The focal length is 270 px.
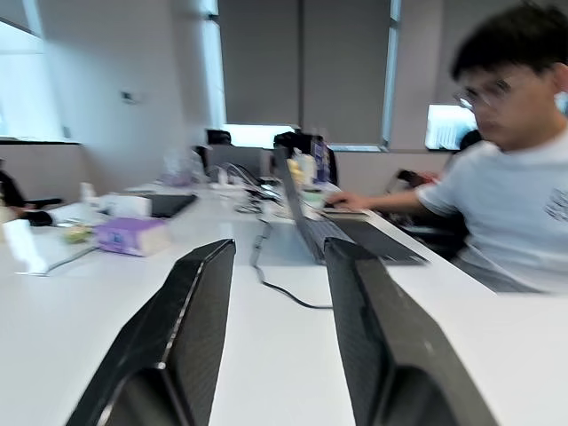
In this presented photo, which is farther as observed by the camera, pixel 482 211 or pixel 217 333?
pixel 482 211

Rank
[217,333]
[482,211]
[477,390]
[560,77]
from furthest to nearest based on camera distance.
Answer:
[482,211], [560,77], [217,333], [477,390]

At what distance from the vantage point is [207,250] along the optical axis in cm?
8.2

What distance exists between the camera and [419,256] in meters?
0.648

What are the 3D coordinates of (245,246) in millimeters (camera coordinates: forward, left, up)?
(649, 88, -42)

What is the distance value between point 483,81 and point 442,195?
0.403 m

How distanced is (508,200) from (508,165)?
8.3cm

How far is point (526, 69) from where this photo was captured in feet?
1.650

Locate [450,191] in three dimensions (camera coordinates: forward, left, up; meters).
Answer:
(0.844, -0.527, 0.118)

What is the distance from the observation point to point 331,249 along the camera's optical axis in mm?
88

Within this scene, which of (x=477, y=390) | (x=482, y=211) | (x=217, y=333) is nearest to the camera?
(x=477, y=390)

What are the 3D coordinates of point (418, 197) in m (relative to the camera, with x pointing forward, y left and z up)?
(0.969, -0.491, 0.113)

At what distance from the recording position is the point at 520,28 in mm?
481

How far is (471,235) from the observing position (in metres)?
0.795

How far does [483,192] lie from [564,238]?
203mm

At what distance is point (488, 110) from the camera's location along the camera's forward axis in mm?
576

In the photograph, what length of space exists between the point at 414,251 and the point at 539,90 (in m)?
0.404

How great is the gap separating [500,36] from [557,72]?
130mm

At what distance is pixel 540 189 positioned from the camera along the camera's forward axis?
1.921 feet

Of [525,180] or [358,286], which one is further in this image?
[525,180]

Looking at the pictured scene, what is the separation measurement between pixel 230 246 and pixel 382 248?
0.644m

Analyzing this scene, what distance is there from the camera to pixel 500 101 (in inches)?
21.69

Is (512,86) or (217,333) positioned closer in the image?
(217,333)
